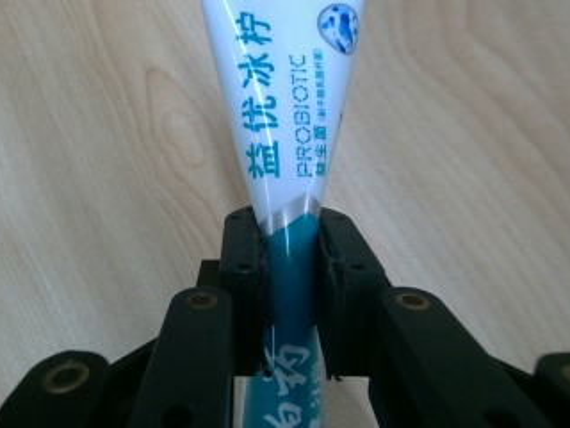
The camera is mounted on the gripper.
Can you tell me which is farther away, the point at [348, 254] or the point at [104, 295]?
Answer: the point at [104, 295]
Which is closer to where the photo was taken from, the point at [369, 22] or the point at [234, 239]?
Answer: the point at [234, 239]
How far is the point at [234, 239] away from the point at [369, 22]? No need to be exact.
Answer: 0.12 m
